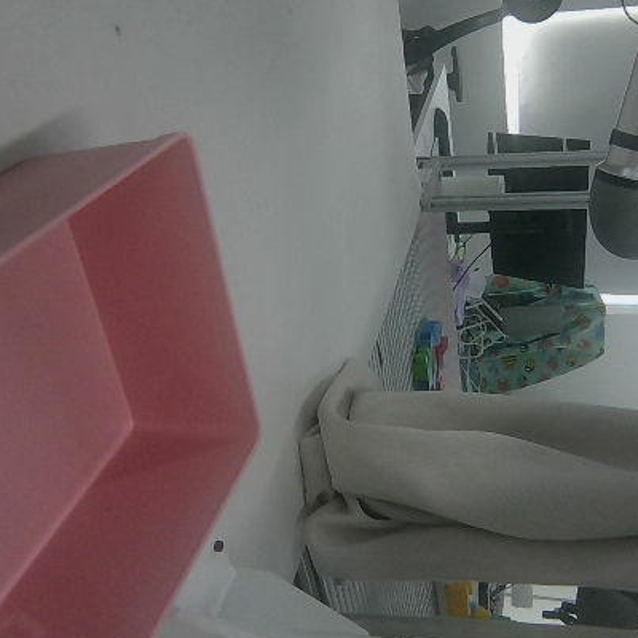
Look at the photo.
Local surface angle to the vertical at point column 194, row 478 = 0°
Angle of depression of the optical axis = 19°
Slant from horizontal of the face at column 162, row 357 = 89°
